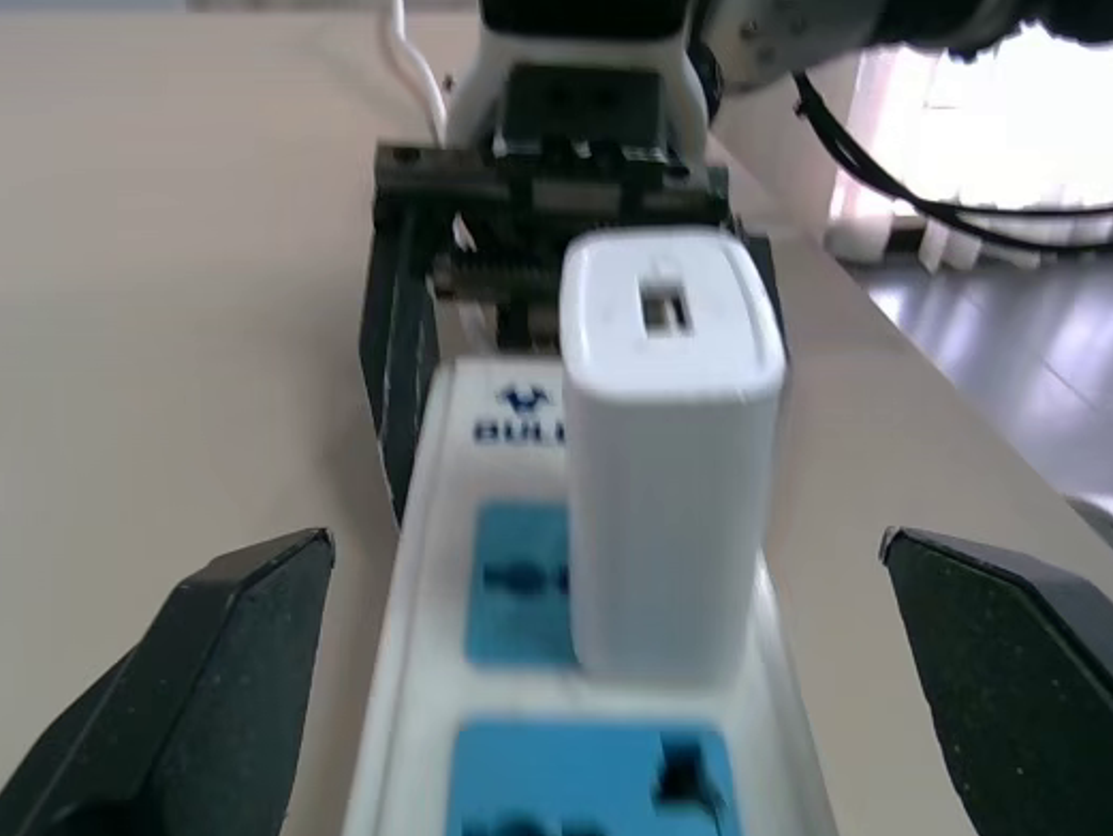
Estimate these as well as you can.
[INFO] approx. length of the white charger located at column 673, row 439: 0.06 metres
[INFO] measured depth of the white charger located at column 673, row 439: 0.10 metres
